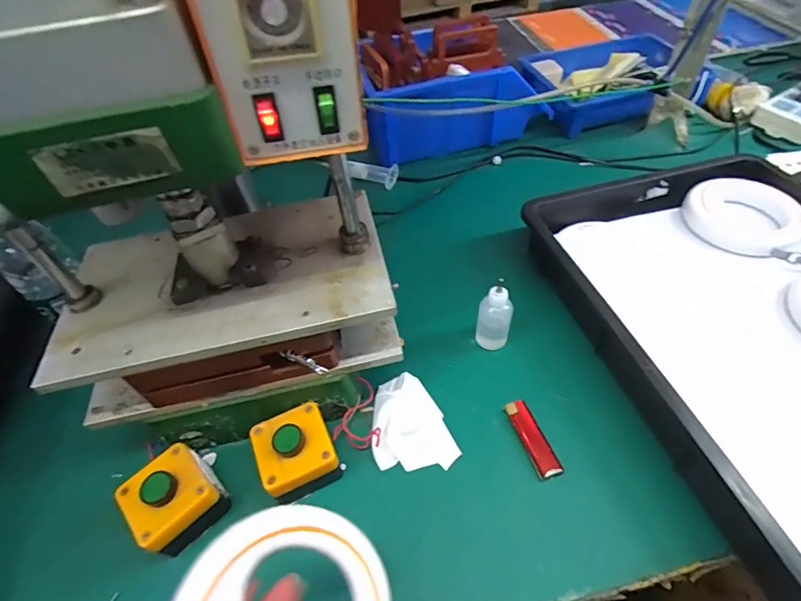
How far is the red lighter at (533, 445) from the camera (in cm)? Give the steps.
Edges: (510, 402), (553, 477)
Actual span ≈ 8.6 cm
Span in the image = √((553 - 510)² + (477 - 402)²) = 86 px
Focal length ≈ 440 px
Depth = focal length · actual span / span in the image = 440 · 8.6 / 86 = 44.0 cm
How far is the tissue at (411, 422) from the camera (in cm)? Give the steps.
Edges: (408, 372), (408, 472)
Actual span ≈ 10.5 cm
Span in the image = 472 - 372 = 100 px
Depth = focal length · actual span / span in the image = 440 · 10.5 / 100 = 46.2 cm
